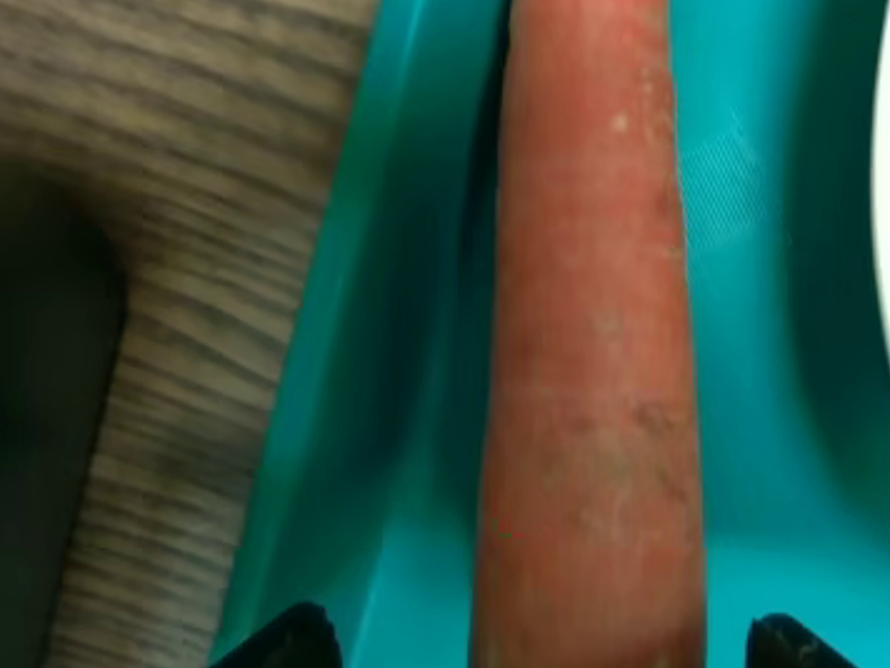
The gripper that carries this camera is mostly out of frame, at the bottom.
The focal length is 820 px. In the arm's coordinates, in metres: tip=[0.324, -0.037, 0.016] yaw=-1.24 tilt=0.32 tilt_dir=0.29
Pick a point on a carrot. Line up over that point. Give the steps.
Carrot: at (588, 536)
Where the gripper would land: (536, 647)
Error right in the image ~ 0.005 m
Error up in the image ~ 0.018 m
Image right, in the arm's axes = (cos(yaw), sin(yaw)) = (cos(-1.24), sin(-1.24)) = (0.325, -0.946)
Image up, in the arm's axes = (-sin(yaw), cos(yaw)) = (0.946, 0.325)
Move = error right * image right + error up * image up = 0.005 * (0.325, -0.946) + 0.018 * (0.946, 0.325) = (0.019, 0.001) m
New position = tip + move = (0.324, -0.037) + (0.019, 0.001) = (0.343, -0.036) m
Length of the move = sqrt(0.019**2 + 0.001**2) = 0.019 m
Lined up to begin with (within 0.02 m)? 0.019 < 0.02, so yes
